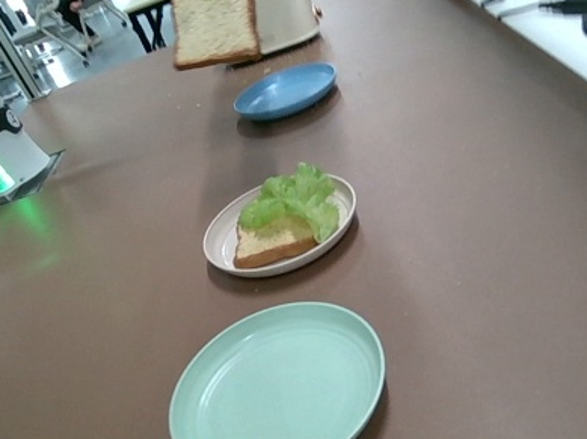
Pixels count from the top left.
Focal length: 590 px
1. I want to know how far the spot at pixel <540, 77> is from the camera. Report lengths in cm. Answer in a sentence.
The camera is separated from the spot at pixel <540, 77> by 86.8 centimeters.
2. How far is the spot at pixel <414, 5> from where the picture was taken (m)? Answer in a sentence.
The camera sees the spot at pixel <414, 5> at a depth of 1.351 meters.
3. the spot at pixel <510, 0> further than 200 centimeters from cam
No.
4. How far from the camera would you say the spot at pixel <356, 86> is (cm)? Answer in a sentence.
The spot at pixel <356, 86> is at a depth of 106.5 centimeters.
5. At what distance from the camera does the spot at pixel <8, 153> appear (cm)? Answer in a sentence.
From the viewpoint of this photo, the spot at pixel <8, 153> is 117.6 centimeters away.
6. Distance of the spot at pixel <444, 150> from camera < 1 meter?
Yes.
